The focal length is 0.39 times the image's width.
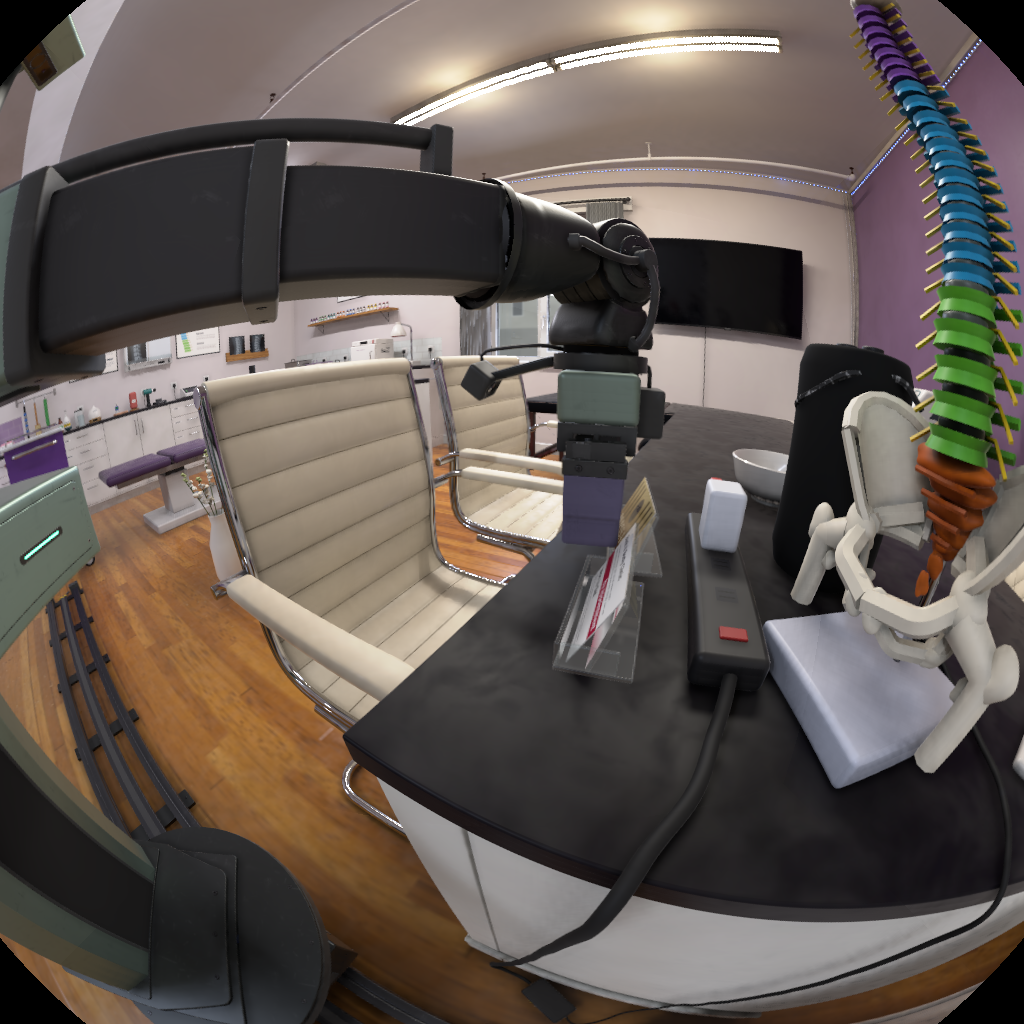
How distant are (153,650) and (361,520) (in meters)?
1.32

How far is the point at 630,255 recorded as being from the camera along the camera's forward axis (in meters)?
0.22

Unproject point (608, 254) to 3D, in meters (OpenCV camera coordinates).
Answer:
(0.056, -0.149, 0.195)

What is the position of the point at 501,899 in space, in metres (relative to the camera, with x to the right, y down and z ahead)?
(-0.007, 0.261, 0.181)

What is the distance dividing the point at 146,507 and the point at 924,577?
4234 mm

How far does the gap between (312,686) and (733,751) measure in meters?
0.61

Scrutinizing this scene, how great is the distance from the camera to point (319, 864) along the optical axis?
1.815ft

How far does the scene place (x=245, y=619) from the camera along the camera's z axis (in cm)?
134.7

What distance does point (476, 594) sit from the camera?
0.83 metres

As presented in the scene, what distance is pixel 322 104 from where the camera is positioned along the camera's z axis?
4.508ft

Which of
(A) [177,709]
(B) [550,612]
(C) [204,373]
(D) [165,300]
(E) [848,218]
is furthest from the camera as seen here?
(C) [204,373]

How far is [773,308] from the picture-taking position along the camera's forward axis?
95.07 inches

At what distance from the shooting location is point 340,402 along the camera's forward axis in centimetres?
63.2

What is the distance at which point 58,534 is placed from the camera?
0.18 m

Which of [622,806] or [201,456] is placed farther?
[201,456]

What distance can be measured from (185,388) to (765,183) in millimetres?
6135

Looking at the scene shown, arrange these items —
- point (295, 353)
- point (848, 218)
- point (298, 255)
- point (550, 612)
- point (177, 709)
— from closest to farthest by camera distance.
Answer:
point (298, 255) < point (550, 612) < point (177, 709) < point (848, 218) < point (295, 353)

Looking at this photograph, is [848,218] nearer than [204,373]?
Yes

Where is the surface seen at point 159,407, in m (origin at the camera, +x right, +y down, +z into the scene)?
(-3.605, -1.069, 2.890)

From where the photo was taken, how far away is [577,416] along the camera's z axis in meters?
0.25

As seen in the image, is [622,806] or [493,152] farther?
[493,152]

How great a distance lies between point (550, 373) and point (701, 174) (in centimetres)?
238.3

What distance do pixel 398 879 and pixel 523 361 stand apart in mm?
3848
